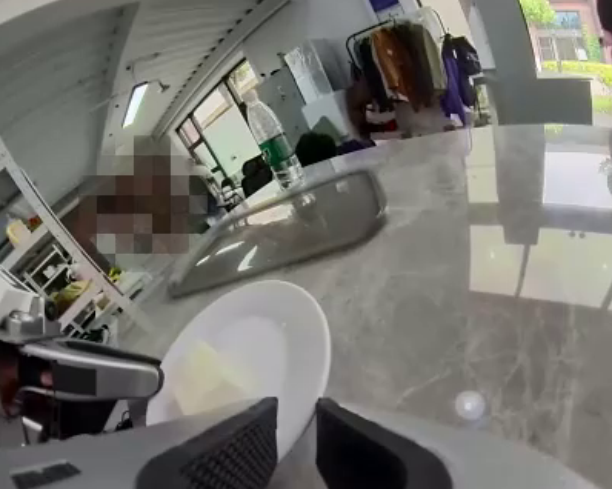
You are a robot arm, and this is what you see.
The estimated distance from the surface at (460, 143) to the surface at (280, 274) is 39.7 cm.
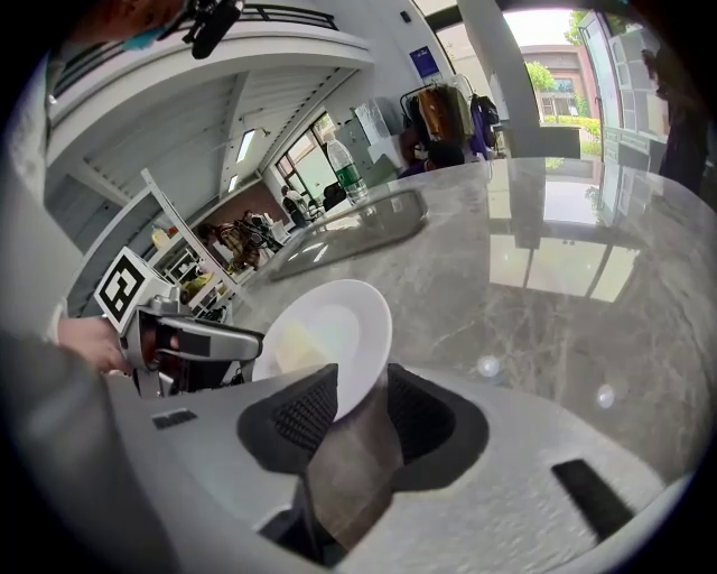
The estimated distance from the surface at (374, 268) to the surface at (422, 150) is 278.4 cm.
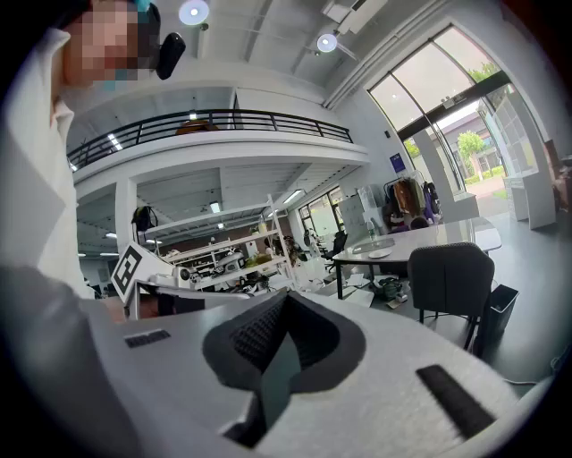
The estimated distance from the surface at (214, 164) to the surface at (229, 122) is 122.6 cm.
